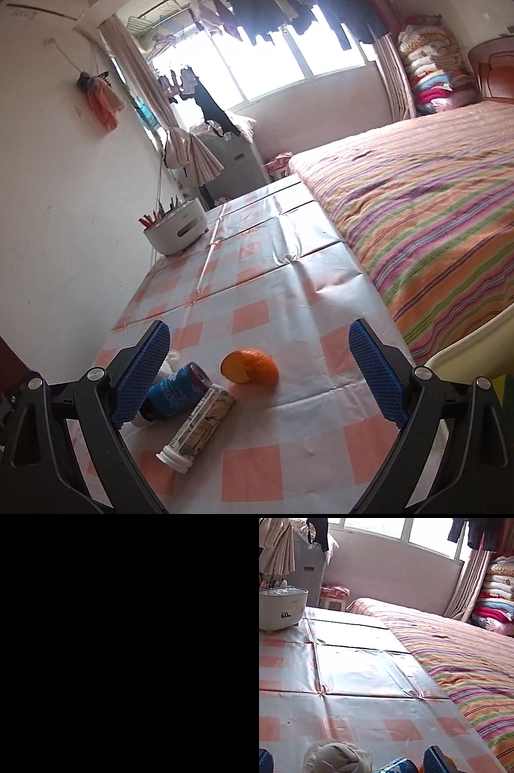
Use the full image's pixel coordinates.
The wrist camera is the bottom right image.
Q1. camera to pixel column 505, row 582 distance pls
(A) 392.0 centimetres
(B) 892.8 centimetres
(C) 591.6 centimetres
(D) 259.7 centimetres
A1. (D)

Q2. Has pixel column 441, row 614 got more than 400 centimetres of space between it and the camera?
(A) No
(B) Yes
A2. (A)

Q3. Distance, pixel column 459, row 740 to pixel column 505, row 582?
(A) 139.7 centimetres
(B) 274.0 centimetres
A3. (B)

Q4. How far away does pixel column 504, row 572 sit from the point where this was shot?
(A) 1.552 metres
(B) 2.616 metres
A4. (B)

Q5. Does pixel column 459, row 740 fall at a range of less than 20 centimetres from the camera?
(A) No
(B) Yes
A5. (A)

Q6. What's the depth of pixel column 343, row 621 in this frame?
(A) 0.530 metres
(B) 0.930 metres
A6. (B)

